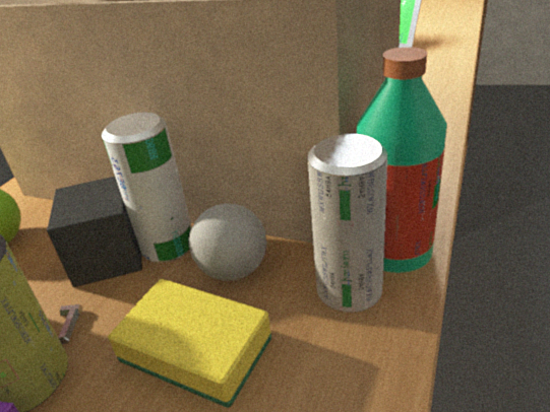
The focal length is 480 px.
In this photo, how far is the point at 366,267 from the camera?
35.0 centimetres

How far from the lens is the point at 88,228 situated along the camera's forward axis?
1.332ft

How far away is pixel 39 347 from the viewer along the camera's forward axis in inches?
12.67

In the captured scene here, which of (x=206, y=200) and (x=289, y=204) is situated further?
(x=206, y=200)

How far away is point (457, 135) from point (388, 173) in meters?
0.285

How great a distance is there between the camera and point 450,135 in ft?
1.964

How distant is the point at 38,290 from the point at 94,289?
0.179 feet

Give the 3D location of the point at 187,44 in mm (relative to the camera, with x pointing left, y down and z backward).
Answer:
(70, -130, -380)

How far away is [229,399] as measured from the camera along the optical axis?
0.317m

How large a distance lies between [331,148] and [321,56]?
0.073 metres

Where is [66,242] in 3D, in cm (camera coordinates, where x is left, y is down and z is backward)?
(17.9, 3.1, -40.7)

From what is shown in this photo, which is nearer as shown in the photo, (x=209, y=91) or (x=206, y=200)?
(x=209, y=91)

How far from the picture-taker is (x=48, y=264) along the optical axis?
18.39 inches

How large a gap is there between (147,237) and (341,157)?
0.206m

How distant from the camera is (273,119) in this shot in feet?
1.283

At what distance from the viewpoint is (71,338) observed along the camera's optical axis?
0.386m

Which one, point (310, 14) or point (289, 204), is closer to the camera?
point (310, 14)
